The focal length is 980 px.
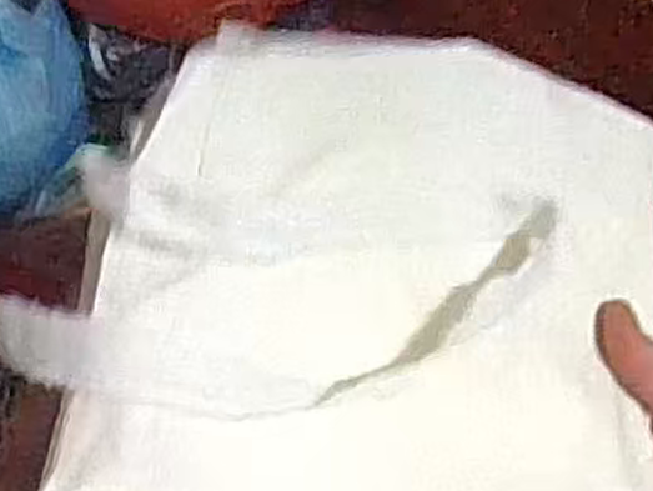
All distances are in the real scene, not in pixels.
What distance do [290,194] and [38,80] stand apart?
385 mm

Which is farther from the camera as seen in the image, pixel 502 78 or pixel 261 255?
pixel 502 78

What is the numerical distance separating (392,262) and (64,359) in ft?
0.411

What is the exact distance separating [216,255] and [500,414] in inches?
4.60

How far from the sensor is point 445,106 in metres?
0.395

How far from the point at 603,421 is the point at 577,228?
0.074 m

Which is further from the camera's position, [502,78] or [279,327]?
[502,78]

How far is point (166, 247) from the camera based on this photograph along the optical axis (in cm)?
32.4

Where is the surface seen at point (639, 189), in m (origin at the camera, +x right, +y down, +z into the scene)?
(0.124, -0.023, 0.418)

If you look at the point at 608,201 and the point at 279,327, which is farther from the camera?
the point at 608,201

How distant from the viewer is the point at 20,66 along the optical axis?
0.662m

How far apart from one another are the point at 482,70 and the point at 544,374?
0.121 m

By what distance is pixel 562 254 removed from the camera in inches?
15.25

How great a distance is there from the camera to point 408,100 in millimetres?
392

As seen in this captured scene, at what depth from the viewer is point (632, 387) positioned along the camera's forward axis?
1.305ft

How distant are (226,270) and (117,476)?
80 millimetres

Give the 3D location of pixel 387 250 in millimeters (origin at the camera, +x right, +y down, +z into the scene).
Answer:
(21, 2, 365)

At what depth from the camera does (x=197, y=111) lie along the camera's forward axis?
35.0 cm

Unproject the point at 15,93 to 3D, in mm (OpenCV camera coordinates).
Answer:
(-218, -107, 663)

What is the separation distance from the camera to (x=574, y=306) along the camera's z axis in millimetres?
395

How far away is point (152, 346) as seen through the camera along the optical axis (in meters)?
0.312
